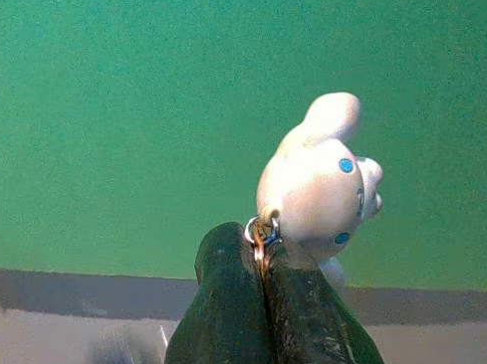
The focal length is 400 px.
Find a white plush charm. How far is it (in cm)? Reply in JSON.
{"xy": [319, 187], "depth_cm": 10.0}
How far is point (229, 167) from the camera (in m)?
0.270
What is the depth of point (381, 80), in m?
0.224
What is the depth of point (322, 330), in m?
0.062
